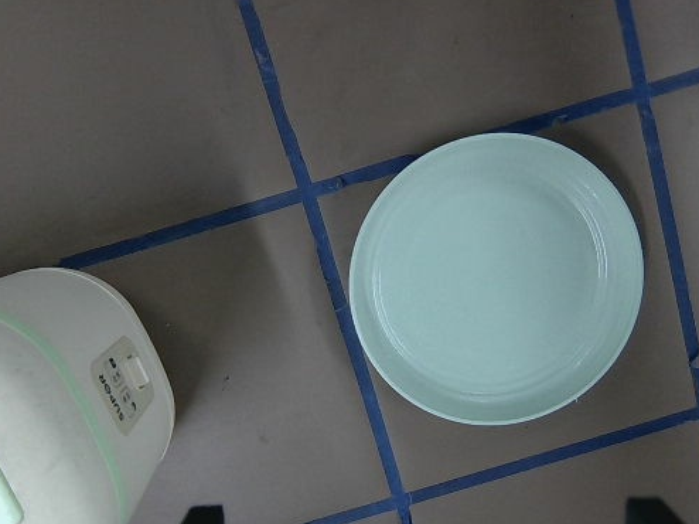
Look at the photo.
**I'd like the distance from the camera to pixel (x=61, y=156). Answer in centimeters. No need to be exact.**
45

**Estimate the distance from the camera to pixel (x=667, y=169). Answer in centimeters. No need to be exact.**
45

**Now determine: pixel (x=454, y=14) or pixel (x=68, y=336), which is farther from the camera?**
pixel (x=454, y=14)

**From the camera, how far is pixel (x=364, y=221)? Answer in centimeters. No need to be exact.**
44

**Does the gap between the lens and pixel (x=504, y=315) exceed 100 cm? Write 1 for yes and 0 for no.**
0

